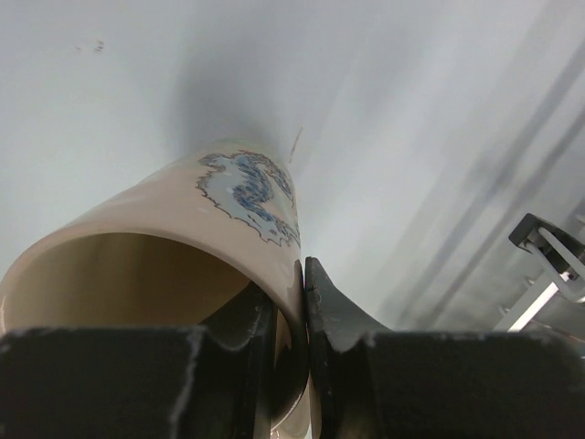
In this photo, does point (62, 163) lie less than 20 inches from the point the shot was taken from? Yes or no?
Yes
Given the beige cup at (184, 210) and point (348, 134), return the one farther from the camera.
Point (348, 134)
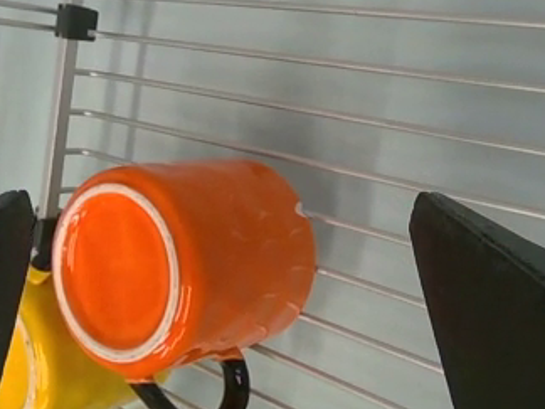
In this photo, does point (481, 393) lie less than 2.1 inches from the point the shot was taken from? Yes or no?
No
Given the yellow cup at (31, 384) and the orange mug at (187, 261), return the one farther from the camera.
The yellow cup
